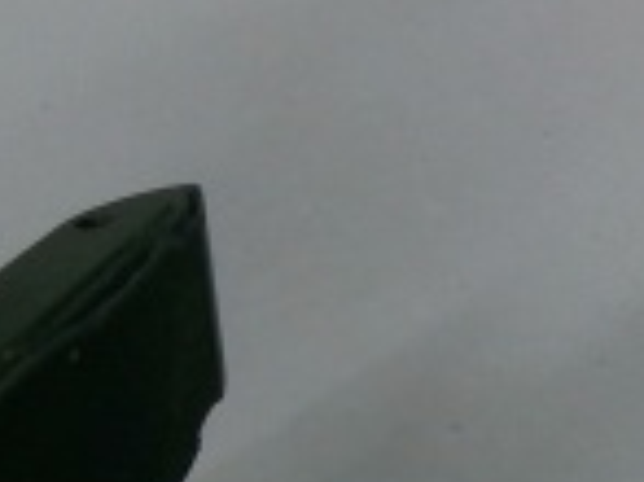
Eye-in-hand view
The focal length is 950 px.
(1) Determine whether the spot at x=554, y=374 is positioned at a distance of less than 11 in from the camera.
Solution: Yes.
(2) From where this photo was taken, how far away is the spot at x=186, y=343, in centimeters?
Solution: 8.7 cm.
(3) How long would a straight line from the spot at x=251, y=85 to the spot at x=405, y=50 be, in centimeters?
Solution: 2.5 cm.
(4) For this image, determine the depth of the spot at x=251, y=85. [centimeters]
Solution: 15.8 cm.
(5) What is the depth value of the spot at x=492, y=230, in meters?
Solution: 0.138 m.
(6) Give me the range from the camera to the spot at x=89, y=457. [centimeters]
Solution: 7.6 cm.
